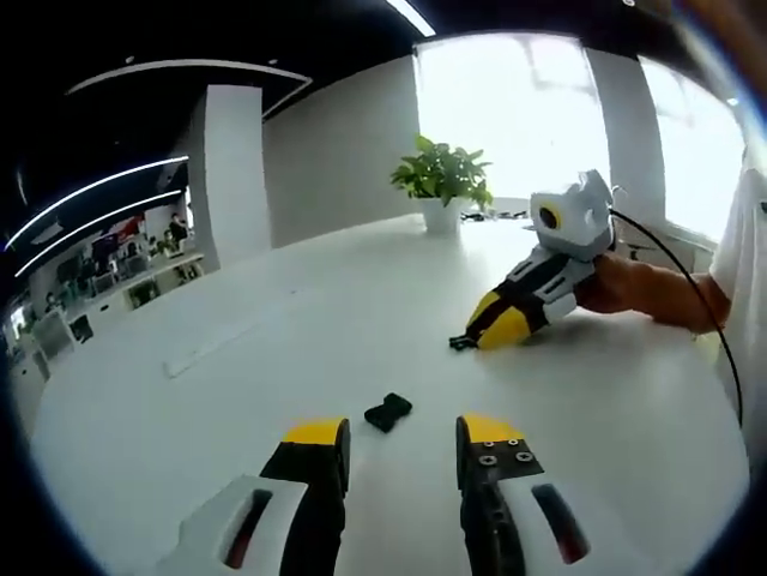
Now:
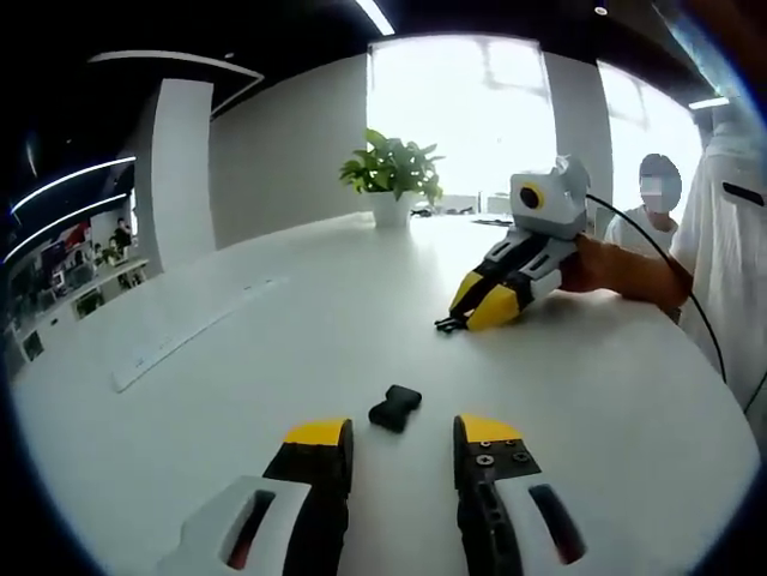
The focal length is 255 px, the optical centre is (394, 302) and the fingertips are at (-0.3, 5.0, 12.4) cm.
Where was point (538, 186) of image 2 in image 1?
[556, 206]
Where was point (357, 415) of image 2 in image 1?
[357, 416]
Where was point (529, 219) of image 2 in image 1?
[550, 238]
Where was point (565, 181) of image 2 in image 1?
[584, 199]
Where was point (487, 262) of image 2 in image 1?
[507, 281]
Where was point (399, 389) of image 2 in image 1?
[394, 397]
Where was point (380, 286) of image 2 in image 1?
[415, 295]
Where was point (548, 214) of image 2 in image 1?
[567, 234]
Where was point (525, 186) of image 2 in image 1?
[543, 206]
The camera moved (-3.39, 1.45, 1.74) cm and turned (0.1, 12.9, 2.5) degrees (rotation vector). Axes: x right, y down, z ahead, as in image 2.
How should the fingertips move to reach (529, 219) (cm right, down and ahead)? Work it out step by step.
Match in image 1: (550, 238)
Lens distortion: too large to triangulate
Depth by eye ≈ 22.4 cm
Right of the camera ≈ 13.7 cm
Down from the camera ≈ -8.5 cm
From the fingertips = (right, down, depth) - fingertips = (13.7, -8.5, 22.4) - (-0.3, 5.0, 12.4) = (14.0, -13.5, 10.0) cm
Between the fingers? no
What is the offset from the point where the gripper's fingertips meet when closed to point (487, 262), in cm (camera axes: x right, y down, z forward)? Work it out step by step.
Match in image 1: (507, 281)
Lens distortion: too large to triangulate
Depth by eye ≈ 24.9 cm
Right of the camera ≈ 9.5 cm
Down from the camera ≈ -4.2 cm
From the fingertips = (right, down, depth) - fingertips = (9.5, -4.2, 24.9) - (-0.3, 5.0, 12.4) = (9.8, -9.2, 12.5) cm
Between the fingers? no
